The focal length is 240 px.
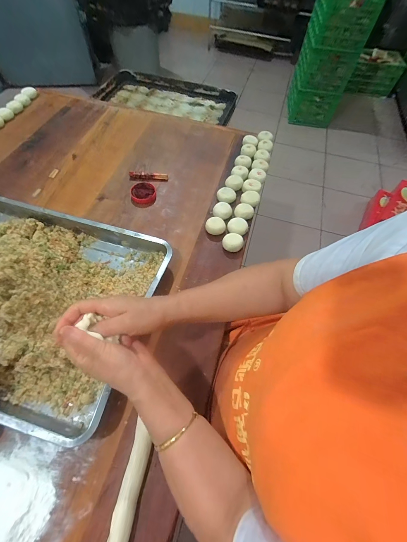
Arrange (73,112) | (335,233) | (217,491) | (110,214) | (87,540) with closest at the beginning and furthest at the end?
(217,491)
(87,540)
(110,214)
(73,112)
(335,233)

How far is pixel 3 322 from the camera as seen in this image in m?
0.40

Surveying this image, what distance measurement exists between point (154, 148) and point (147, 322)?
0.64m

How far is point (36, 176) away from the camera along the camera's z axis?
68.5cm

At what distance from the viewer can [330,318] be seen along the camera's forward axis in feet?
0.77

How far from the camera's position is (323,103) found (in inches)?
64.26

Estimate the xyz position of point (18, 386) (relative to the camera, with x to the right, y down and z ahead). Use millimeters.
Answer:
(-314, 196, 411)

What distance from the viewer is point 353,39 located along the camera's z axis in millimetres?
1457

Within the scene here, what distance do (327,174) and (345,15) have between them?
0.82m

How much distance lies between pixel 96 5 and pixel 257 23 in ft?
4.31

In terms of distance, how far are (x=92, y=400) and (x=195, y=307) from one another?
24.3cm

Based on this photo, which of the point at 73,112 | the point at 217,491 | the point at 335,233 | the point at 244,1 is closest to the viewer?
the point at 217,491

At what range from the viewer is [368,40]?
5.240ft

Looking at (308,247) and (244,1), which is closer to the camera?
(308,247)

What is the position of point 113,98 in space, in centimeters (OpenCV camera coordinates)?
(-41.9, -80.9, 113.0)

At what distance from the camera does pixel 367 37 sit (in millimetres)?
1577

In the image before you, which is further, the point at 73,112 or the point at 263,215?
the point at 263,215

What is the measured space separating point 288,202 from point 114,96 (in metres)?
1.15

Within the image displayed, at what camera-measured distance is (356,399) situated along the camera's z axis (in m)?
0.18

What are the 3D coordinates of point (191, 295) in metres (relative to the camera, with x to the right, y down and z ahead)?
(-0.019, 0.037, 0.367)

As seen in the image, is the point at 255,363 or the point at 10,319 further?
the point at 10,319

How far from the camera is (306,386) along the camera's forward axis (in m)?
0.21

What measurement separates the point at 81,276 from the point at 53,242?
11.2 centimetres
